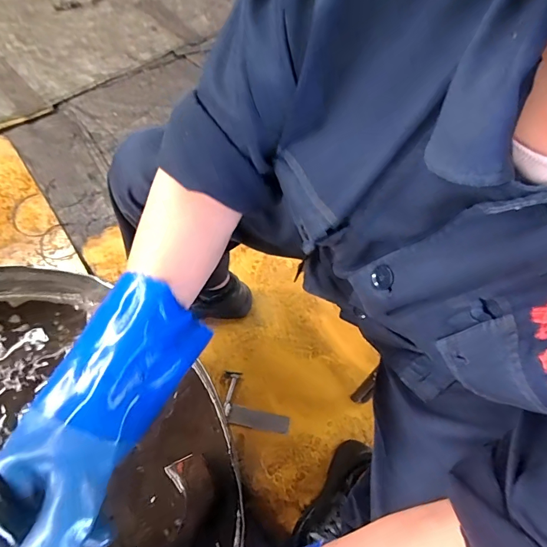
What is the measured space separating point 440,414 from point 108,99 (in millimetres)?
1165

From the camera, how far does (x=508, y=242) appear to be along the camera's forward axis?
22.8 centimetres

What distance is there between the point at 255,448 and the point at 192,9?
1.38 m

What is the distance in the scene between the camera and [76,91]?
1.14m

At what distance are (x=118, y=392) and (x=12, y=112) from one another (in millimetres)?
1126

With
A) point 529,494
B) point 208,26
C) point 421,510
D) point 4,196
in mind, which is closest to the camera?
point 529,494

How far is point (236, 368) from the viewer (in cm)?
82.7

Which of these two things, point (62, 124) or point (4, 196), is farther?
point (62, 124)

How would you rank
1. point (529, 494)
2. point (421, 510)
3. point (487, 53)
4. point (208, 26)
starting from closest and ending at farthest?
1. point (487, 53)
2. point (529, 494)
3. point (421, 510)
4. point (208, 26)

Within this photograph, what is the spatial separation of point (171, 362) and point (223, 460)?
20.3cm

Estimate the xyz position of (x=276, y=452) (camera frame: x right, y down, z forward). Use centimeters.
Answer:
(0.6, 34.9, 75.4)

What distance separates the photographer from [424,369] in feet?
1.43

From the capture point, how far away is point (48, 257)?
906mm

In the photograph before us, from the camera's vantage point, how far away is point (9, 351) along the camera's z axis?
0.49 meters

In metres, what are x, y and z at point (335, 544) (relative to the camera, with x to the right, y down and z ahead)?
(0.048, 0.214, 0.305)

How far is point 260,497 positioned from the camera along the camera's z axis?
72.4 cm

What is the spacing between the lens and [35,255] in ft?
2.96

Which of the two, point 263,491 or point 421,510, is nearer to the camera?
point 421,510

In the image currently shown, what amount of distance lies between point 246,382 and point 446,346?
57.0cm

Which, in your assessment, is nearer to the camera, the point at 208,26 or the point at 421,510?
the point at 421,510

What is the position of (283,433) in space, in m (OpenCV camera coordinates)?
(0.021, 0.320, 0.776)

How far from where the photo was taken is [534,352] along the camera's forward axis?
23.3cm

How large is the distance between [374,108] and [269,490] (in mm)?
709
